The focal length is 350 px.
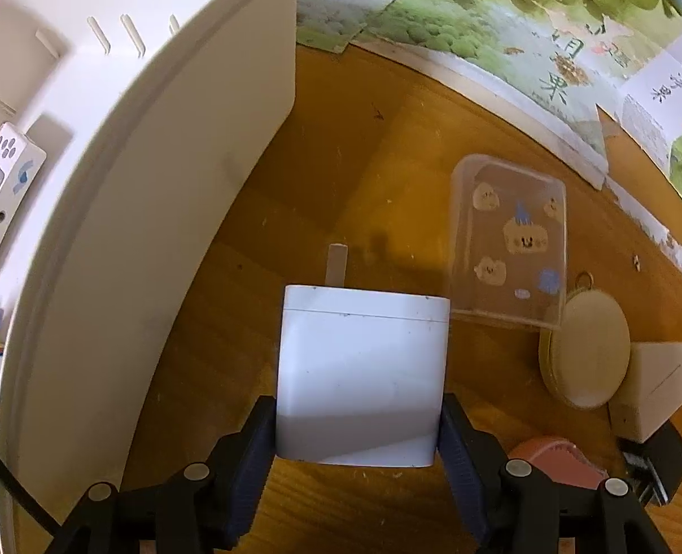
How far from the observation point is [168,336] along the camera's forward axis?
0.129 metres

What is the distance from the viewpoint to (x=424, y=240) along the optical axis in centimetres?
13.7

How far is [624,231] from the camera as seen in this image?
141mm

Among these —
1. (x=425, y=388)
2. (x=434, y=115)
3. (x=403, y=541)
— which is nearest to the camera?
(x=425, y=388)

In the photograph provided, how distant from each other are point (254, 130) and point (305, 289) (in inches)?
2.50

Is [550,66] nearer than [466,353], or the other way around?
[466,353]

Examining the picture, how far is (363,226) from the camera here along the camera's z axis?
5.42 inches

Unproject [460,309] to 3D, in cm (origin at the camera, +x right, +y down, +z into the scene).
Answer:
(3.9, 1.0, 10.9)

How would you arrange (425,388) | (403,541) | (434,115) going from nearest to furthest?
(425,388) → (403,541) → (434,115)

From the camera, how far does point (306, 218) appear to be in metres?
0.138

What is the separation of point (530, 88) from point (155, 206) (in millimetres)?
188

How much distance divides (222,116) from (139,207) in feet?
0.120

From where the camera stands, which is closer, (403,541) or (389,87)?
(403,541)

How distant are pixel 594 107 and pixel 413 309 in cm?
18.3

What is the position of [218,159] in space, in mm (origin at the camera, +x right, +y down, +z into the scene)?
(-39, -39, 104)

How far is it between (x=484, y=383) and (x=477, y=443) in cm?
5.4

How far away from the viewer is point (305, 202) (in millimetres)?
139

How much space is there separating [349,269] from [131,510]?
11.0 cm

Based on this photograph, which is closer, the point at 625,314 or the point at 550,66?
the point at 625,314

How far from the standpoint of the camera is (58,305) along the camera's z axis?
0.056 metres

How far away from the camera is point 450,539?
118mm

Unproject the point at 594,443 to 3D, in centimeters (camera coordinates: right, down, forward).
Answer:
(12.7, 8.0, 12.5)

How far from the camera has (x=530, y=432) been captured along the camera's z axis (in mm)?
126
